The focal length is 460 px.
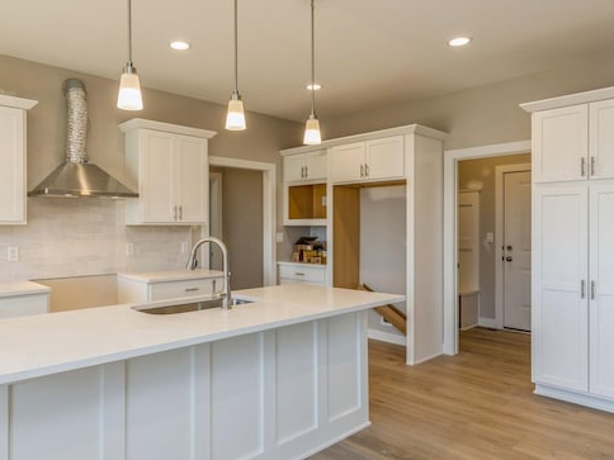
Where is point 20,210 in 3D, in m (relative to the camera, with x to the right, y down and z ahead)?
(-2.13, -0.14, 3.30)

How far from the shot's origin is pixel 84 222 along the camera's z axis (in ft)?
12.9

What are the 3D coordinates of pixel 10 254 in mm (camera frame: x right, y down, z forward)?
(-2347, 191, 3506)

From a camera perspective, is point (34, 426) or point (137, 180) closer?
point (34, 426)

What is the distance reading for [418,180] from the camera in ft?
15.0

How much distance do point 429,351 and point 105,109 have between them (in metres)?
3.88

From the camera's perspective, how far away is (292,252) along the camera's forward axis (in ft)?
19.4

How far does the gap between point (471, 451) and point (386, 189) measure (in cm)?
312

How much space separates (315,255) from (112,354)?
413cm

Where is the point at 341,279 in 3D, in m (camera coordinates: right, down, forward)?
(0.39, 0.56, 5.33)

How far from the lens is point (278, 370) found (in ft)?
8.29

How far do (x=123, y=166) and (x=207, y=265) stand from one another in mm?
1358

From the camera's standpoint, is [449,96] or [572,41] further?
[449,96]

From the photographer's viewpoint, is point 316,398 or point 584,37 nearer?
point 316,398

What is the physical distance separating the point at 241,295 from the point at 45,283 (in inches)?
75.1

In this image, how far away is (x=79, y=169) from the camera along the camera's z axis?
144 inches

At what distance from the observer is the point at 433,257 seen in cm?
482

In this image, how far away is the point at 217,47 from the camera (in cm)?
348

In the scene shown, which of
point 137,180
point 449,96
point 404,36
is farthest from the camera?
point 449,96

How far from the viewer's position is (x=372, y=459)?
269cm

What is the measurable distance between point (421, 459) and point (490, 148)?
9.82 feet

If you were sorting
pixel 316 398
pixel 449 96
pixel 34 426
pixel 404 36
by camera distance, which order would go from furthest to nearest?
pixel 449 96
pixel 404 36
pixel 316 398
pixel 34 426

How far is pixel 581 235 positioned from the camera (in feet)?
11.6
